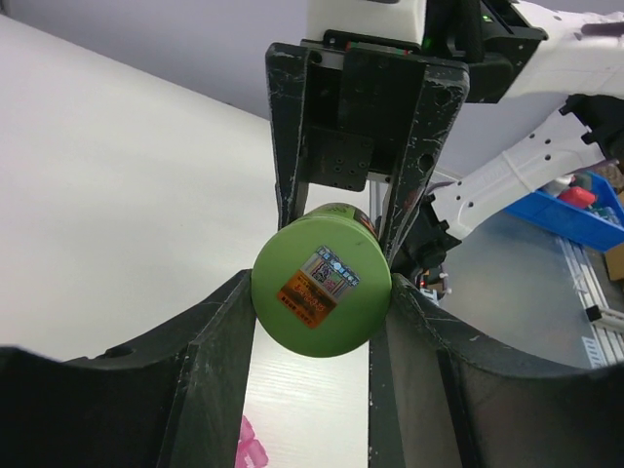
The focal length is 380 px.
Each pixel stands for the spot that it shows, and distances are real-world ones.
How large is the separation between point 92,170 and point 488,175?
0.537 metres

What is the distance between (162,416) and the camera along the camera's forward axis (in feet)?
0.204

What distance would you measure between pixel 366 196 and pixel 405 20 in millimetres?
549

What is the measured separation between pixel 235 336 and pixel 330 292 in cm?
3.6

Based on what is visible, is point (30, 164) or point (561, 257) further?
point (561, 257)

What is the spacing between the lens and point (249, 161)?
2.154ft

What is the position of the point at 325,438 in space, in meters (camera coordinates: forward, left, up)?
(0.456, -0.010, -0.245)

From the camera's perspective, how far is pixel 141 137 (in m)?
0.593

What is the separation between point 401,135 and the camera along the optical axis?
21.4cm

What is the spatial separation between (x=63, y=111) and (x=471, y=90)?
0.576 metres

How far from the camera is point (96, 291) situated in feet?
1.462

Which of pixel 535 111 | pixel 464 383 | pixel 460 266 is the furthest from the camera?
pixel 535 111

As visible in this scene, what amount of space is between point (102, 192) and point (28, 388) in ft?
1.811

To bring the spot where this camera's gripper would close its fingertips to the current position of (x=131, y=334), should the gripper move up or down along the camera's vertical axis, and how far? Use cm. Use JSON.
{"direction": "down", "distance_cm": 9.6}

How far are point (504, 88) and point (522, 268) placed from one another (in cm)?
61.5

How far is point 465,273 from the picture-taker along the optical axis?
713 millimetres

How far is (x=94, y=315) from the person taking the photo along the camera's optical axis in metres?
0.430

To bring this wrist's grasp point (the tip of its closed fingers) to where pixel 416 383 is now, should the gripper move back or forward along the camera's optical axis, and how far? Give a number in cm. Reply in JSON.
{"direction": "back", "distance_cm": 5.1}

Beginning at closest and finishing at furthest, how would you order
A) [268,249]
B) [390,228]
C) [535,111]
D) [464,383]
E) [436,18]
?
1. [464,383]
2. [268,249]
3. [390,228]
4. [436,18]
5. [535,111]

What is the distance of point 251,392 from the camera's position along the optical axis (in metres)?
0.452

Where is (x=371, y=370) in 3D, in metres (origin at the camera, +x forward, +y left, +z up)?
(0.528, -0.076, -0.189)

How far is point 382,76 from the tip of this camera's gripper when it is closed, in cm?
11.2

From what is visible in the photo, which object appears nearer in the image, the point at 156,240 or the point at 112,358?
the point at 112,358

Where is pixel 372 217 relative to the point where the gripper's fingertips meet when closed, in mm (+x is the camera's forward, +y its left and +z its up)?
(552, -102, 50)

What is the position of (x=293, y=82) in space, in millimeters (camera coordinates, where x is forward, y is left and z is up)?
(188, 11, 75)

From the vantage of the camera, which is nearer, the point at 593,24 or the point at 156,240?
the point at 593,24

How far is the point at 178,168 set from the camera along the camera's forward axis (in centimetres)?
59.0
